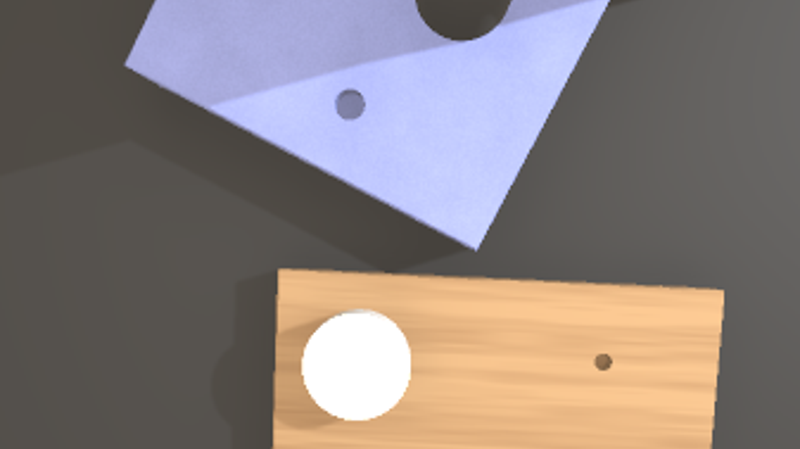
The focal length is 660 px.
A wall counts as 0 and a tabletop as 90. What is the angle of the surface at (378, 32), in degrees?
90 degrees.
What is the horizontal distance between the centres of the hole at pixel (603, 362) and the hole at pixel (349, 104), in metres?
0.10 meters.
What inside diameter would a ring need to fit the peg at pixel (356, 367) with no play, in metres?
0.03 meters.
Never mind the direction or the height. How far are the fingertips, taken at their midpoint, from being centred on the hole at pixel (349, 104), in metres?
0.10 meters.
